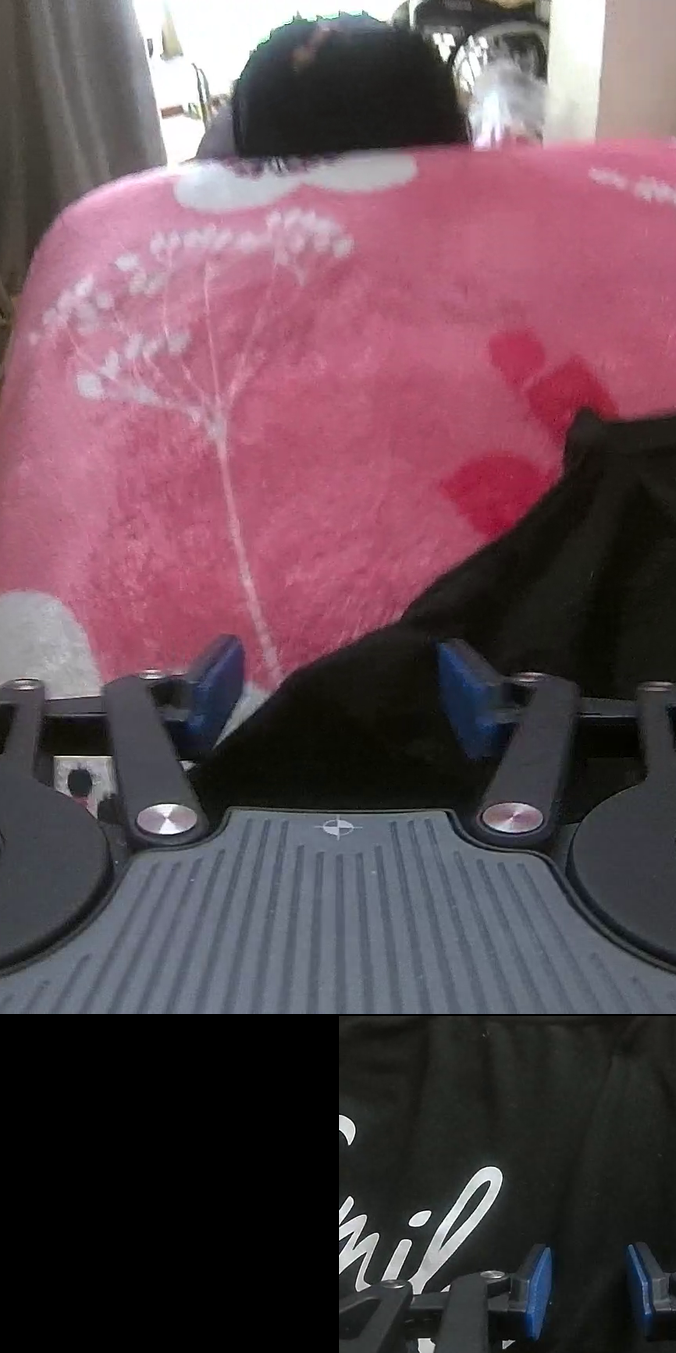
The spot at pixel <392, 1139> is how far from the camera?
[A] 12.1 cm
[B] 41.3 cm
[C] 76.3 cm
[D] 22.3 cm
D
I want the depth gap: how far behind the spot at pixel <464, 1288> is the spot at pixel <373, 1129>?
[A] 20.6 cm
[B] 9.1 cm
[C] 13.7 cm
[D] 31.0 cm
C
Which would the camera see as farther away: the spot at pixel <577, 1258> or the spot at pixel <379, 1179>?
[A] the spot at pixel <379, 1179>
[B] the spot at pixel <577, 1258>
A
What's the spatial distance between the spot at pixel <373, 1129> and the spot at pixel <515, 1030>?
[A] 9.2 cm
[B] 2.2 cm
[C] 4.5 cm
A
